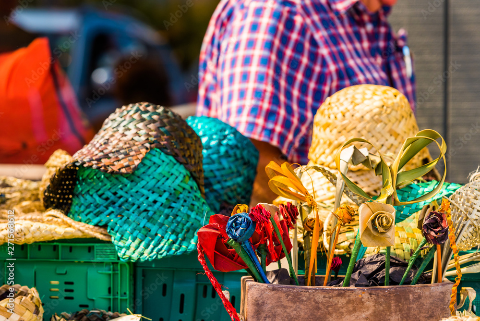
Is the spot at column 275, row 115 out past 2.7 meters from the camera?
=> no
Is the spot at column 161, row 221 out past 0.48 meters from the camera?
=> yes
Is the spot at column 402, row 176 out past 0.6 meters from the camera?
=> yes
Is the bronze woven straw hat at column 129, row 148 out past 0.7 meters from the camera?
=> yes
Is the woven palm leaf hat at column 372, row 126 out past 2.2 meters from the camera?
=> no
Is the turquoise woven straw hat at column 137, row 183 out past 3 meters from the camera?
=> no
